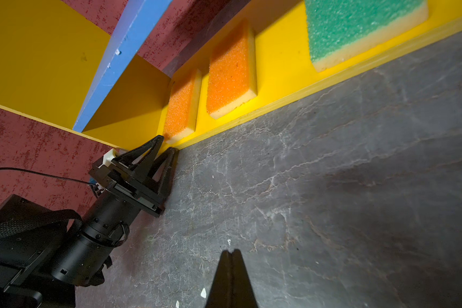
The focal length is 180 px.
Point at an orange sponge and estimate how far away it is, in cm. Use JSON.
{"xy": [232, 79], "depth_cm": 21.9}
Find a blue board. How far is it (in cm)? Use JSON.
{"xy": [142, 14], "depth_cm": 12.1}
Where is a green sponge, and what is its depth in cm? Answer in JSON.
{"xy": [348, 26], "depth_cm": 13.6}
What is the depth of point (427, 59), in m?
0.12
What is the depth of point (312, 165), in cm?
15.6
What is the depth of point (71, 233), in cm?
22.8
